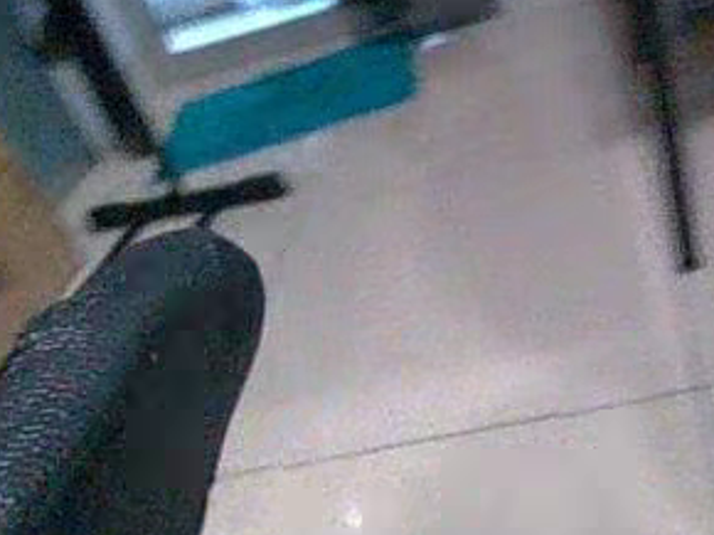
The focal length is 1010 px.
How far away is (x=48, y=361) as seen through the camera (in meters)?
0.073

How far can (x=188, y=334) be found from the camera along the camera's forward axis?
0.083m

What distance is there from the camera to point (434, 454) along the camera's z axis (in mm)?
1039

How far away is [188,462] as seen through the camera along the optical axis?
8.3cm

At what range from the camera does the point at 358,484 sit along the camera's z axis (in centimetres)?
104.7

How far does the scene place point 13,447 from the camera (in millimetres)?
66

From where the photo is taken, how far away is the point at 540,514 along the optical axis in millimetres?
928
